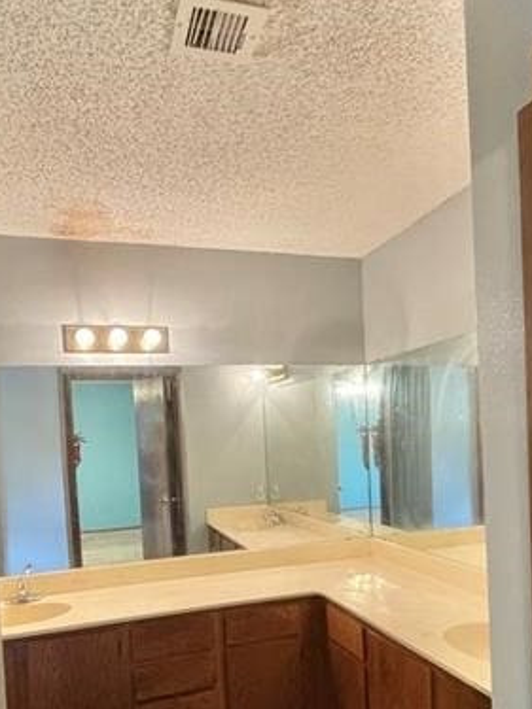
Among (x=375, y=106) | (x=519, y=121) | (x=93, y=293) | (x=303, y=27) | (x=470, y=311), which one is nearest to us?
(x=519, y=121)

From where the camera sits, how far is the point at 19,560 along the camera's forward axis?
2.72 metres

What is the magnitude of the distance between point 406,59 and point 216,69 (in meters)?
0.53

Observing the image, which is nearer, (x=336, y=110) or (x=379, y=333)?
(x=336, y=110)

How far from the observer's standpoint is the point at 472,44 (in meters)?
1.43

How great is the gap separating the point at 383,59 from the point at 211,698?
246 centimetres

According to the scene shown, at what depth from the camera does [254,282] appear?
3387 mm

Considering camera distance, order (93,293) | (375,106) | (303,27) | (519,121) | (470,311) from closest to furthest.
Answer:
(519,121), (303,27), (375,106), (470,311), (93,293)

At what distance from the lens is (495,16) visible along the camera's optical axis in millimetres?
1355

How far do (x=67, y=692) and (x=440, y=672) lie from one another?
1499mm

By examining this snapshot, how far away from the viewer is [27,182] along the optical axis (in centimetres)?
248

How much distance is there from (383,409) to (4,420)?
6.24 ft

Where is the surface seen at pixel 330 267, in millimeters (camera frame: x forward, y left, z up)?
(3530, -368, 455)

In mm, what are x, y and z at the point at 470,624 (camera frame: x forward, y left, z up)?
(2032, -743, -989)

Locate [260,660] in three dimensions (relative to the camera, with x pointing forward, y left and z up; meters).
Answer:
(2.50, 0.03, -1.38)

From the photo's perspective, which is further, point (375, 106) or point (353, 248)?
point (353, 248)

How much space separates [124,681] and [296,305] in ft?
6.91

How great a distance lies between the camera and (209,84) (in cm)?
190

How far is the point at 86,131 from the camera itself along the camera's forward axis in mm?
2136

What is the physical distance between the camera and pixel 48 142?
220cm

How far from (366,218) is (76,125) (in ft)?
4.67

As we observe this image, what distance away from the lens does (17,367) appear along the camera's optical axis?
292 centimetres

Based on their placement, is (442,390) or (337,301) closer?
(442,390)
